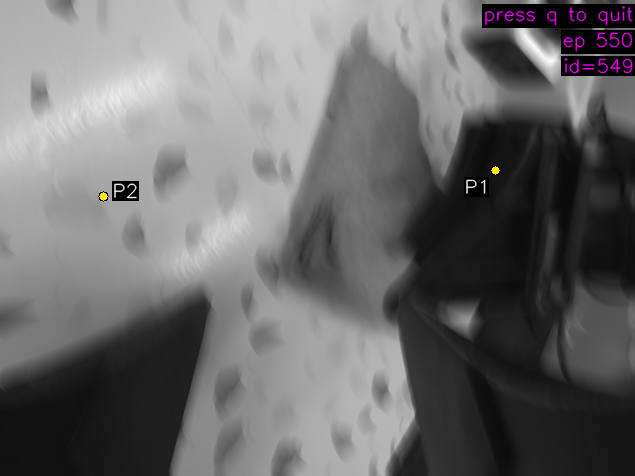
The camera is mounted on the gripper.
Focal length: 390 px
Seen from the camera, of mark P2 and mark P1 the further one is mark P1.
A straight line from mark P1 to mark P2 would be 182 millimeters long.
